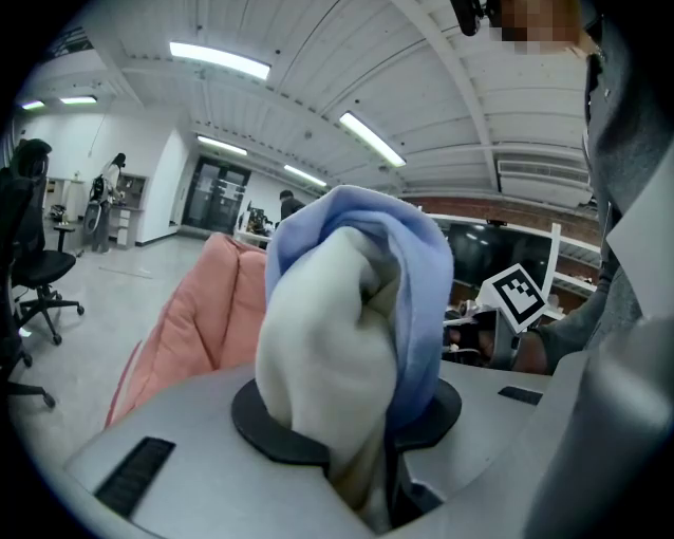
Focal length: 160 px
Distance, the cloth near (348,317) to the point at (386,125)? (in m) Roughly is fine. 2.82
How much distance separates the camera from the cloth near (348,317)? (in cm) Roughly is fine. 6
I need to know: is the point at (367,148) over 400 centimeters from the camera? Nope
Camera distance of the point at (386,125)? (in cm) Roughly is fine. 178
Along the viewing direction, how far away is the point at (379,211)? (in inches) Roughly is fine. 3
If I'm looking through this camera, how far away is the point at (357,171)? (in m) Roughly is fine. 3.49
